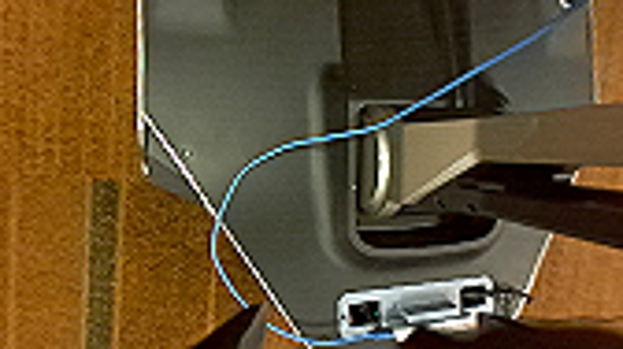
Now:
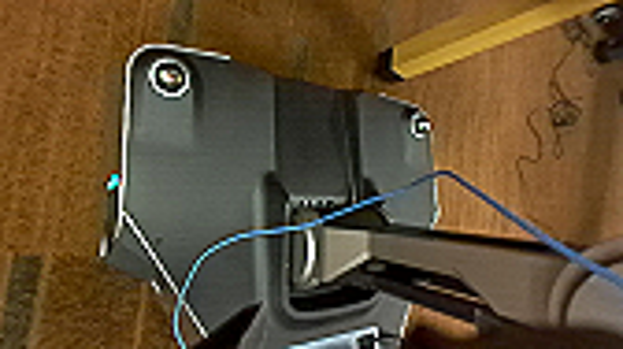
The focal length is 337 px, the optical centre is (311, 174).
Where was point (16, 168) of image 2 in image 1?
[84, 94]
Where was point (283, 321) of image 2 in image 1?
[352, 257]
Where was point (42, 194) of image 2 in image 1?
[110, 120]
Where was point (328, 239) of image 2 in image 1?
[407, 138]
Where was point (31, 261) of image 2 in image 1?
[109, 187]
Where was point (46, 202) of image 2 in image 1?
[115, 128]
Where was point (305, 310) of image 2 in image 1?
[384, 246]
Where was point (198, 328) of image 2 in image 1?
[242, 258]
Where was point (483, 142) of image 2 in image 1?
out of view
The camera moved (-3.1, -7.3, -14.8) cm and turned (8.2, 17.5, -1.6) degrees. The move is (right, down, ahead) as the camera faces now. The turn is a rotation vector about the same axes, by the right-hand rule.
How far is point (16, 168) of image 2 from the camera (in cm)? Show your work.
In image 1: (84, 94)
Lens distortion: small
Corrected for the turn = (84, 94) rotated by (-8.2, -17.5, 1.6) degrees = (-98, 117)
Shift in x = -98 - 16 = -114 px
Pixels from centre = -98 - 311 = -409 px
Depth = (focal length * move right - pixels from centre * move ahead) / shift = (337 * (-3.1) - (-409) * (-14.8)) / (-114) = (-1044.7 - 6053.2) / (-114) = -7097.9 / (-114) = 62.3 cm
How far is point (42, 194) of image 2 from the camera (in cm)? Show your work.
In image 1: (110, 120)
Lens distortion: small
Corrected for the turn = (110, 120) rotated by (-8.2, -17.5, 1.6) degrees = (-60, 152)
Shift in x = -60 - 42 = -102 px
Pixels from centre = -60 - 311 = -371 px
Depth = (focal length * move right - pixels from centre * move ahead) / shift = (337 * (-3.1) - (-371) * (-14.8)) / (-102) = (-1044.7 - 5490.8) / (-102) = -6535.5 / (-102) = 64.1 cm
